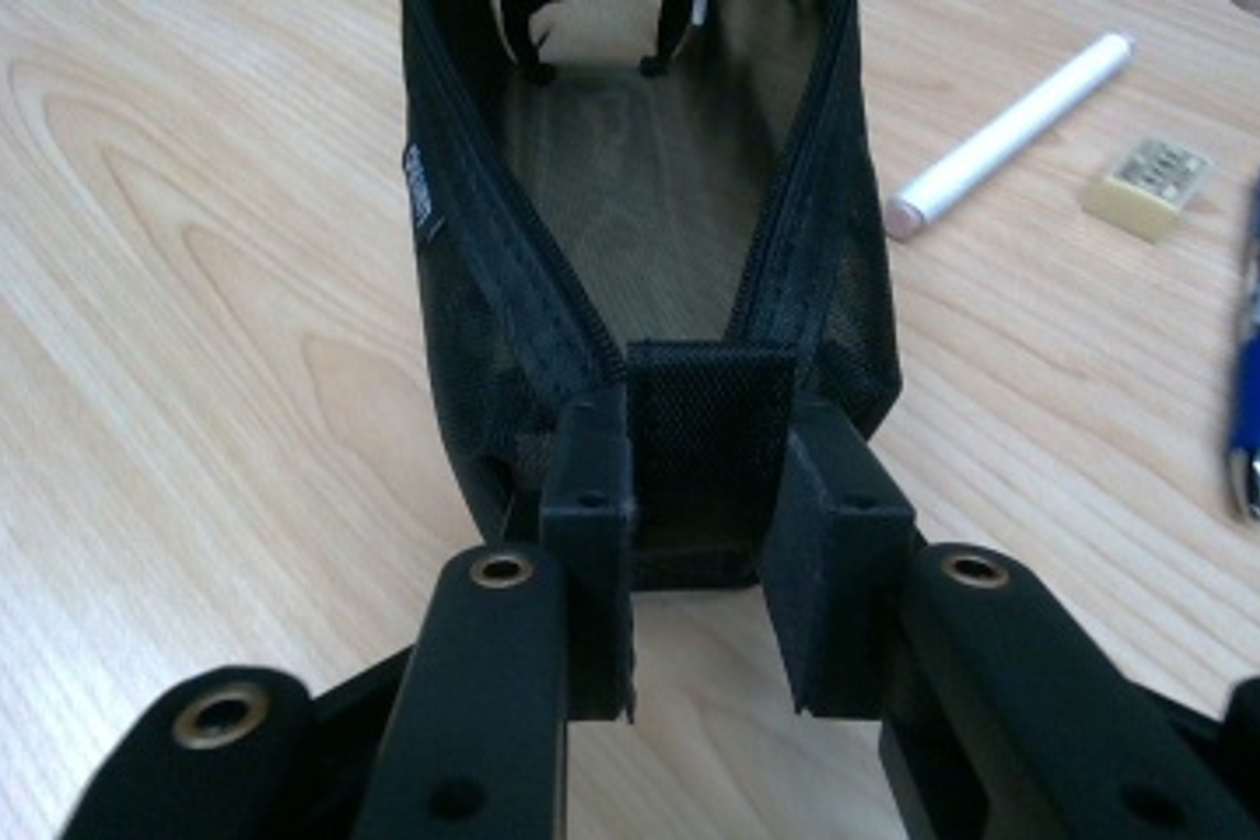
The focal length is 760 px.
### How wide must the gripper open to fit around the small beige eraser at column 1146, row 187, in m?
I'd put it at 0.021 m.

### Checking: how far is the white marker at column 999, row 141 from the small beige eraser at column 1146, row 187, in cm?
approx 4.2 cm

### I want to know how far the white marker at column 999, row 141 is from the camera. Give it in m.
Looks like 0.230 m.

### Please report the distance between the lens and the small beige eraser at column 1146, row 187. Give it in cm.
I'd estimate 21.6 cm.

